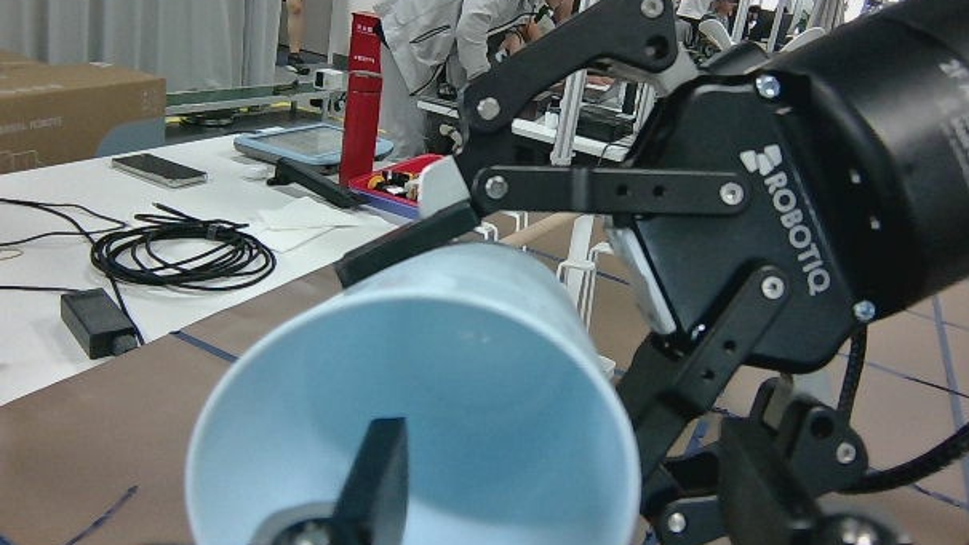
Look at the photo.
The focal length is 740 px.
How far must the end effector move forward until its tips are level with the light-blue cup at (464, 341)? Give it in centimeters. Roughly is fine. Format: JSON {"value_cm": 5}
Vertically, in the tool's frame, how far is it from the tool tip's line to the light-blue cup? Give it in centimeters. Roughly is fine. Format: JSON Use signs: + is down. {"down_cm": -1}
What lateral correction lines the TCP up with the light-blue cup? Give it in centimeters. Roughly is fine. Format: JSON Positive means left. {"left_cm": 3}
